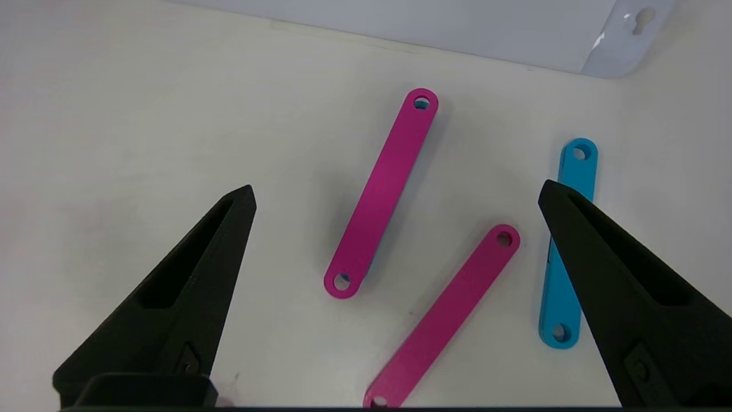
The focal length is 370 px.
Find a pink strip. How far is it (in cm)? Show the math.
Pixel: (400, 375)
Edge pixels: (429, 310), (456, 330)
Apparent size = √((456 - 429)² + (330 - 310)²) = 34 px
True size ≈ 1.8 cm
Distance from the camera = focal length · true size / apparent size = 370 · 1.8 / 34 = 19.6 cm
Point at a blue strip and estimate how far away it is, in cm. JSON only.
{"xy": [560, 316], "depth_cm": 19.5}
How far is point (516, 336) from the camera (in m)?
0.20
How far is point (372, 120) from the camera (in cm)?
23.2
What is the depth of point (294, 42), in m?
0.25
